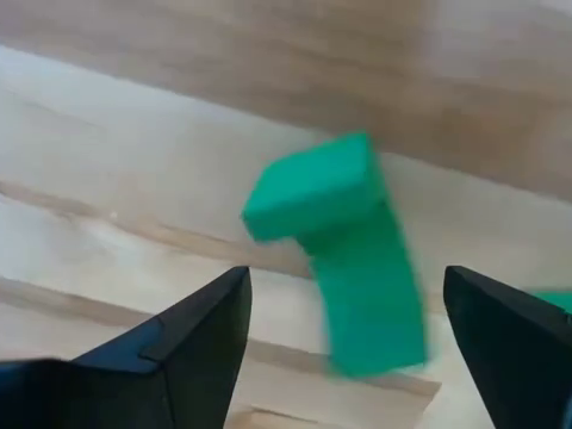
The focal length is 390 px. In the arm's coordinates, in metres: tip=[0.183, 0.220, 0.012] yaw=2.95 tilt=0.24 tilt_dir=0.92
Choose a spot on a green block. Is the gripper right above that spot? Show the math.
Green block: pixel (317, 203)
Spot straight below the gripper: (354, 269)
Offset right in the picture ≈ -0.009 m
Offset up in the picture ≈ 0.027 m
Picture right, in the arm's axes = (cos(yaw), sin(yaw)) = (cos(2.95), sin(2.95)) = (-0.982, 0.190)
Picture up, in the arm's axes = (-sin(yaw), cos(yaw)) = (-0.190, -0.982)
Move = offset right × picture right + offset up × picture up = -0.009 × (-0.982, 0.190) + 0.027 × (-0.190, -0.982) = (0.004, -0.028) m
Target = tip + move = (0.183, 0.220) + (0.004, -0.028) = (0.187, 0.192) m
Distance to move = √(0.004² + (-0.028)²) = 0.028 m
Lined up (within 0.02 m)? 0.028 ≥ 0.02, so no
